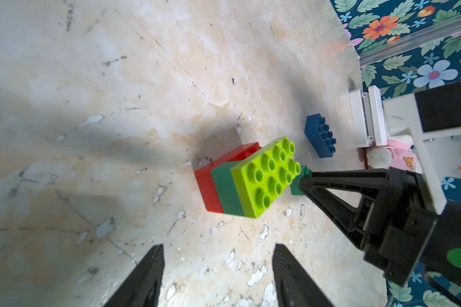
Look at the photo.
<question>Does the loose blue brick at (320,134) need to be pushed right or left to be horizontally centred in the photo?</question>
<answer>Left</answer>
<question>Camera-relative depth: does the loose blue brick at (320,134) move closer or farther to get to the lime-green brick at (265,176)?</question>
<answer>Closer</answer>
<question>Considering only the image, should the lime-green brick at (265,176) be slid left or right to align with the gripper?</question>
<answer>Left</answer>
